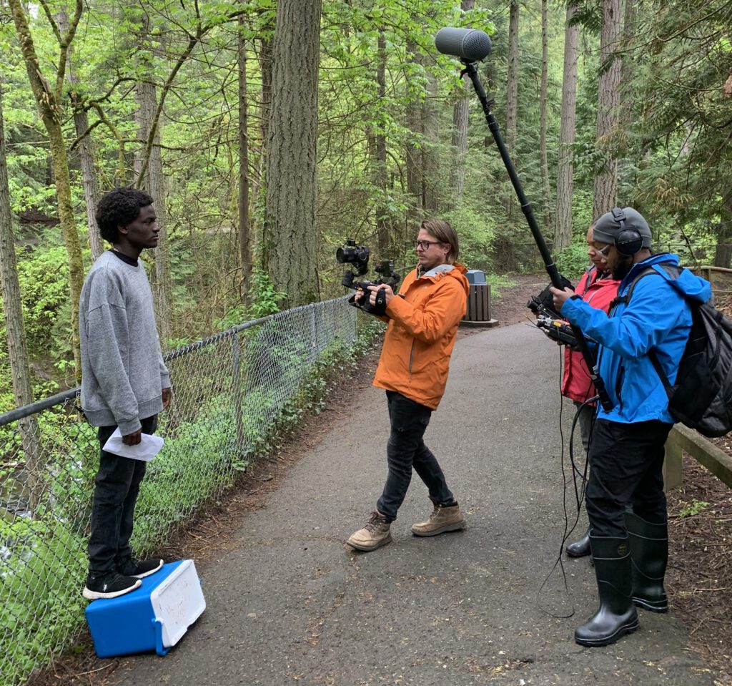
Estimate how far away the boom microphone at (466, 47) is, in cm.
287.3
